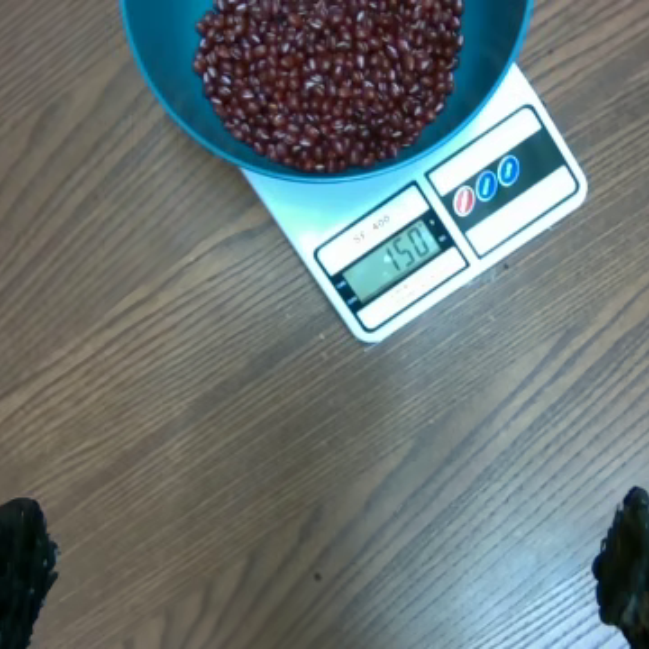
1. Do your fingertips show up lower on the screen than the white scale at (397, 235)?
Yes.
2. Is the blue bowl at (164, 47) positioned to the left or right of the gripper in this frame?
Left.
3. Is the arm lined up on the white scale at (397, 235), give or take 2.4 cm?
No.
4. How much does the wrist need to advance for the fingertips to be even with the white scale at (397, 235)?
About 24.0 cm.
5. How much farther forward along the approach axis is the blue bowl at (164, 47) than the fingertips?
About 22.2 cm.
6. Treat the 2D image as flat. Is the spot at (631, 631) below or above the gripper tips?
Below.
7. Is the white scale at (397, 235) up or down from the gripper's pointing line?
Down.
